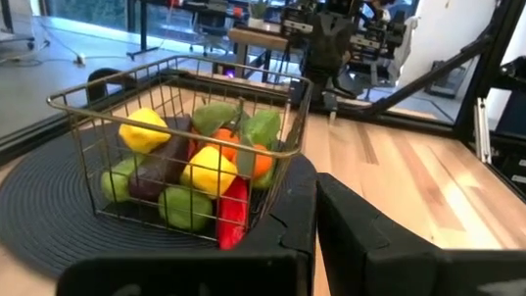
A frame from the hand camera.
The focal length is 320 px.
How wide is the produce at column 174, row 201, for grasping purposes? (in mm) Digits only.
54

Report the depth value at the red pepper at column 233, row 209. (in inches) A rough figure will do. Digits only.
12

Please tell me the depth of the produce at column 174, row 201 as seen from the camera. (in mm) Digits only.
310

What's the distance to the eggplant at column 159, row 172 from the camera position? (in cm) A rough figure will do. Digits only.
33

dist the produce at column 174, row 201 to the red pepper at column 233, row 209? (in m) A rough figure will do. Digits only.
0.06

